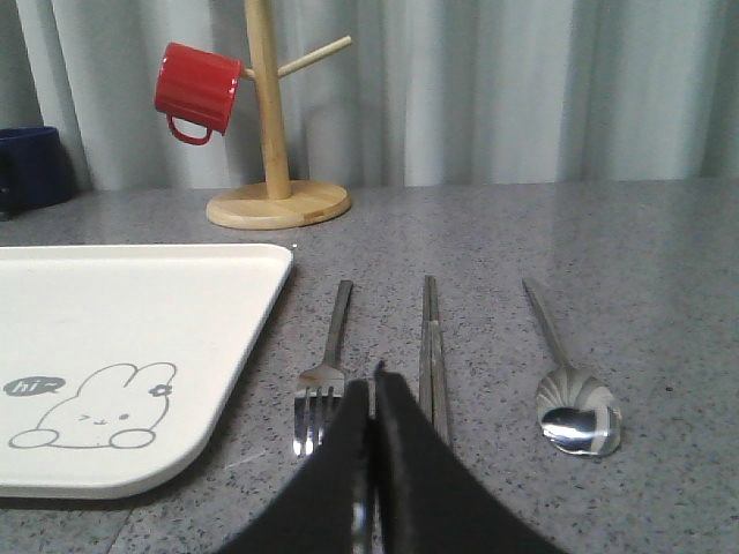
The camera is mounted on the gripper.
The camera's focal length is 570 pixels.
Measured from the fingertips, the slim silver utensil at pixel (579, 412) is 7 in away.
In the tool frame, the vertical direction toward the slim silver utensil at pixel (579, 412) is down.
